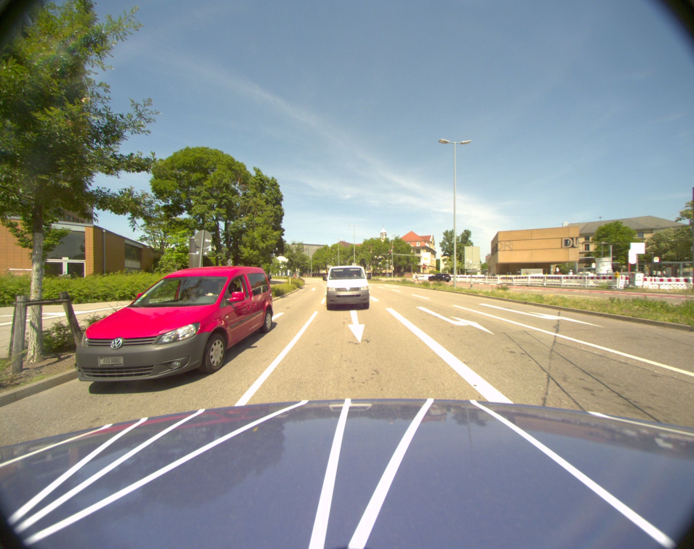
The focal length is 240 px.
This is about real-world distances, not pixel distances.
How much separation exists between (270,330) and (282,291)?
1258cm

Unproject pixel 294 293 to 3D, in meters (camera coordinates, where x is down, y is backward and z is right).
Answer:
(1.48, -22.20, -4.91)

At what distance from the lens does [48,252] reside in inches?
507

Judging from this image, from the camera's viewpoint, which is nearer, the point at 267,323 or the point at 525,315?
the point at 267,323

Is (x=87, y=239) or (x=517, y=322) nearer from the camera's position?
(x=517, y=322)

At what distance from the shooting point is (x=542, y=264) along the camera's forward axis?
37144 millimetres

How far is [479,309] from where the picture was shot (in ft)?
34.5

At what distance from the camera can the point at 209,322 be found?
3990 millimetres

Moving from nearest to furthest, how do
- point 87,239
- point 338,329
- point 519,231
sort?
point 338,329, point 87,239, point 519,231

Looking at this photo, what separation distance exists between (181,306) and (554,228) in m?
43.0

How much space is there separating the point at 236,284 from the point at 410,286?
23524 mm

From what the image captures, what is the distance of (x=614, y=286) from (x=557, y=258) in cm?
1741

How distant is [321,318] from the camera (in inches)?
364

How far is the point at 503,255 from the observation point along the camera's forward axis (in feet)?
118

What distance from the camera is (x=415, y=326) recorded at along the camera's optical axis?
7.57m

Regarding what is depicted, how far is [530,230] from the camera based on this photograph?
1357 inches

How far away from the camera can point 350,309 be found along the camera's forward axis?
456 inches

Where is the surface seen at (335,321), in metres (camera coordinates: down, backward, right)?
(1.58, -8.76, -0.48)

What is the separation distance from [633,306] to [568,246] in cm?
3064

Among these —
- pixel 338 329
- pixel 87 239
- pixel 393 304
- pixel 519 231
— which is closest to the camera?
pixel 338 329

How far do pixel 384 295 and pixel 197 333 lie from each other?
15.4 metres

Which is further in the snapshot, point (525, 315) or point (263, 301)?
point (525, 315)

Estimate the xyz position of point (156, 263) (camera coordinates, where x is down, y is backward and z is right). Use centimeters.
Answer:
(-190, -3333, -2624)
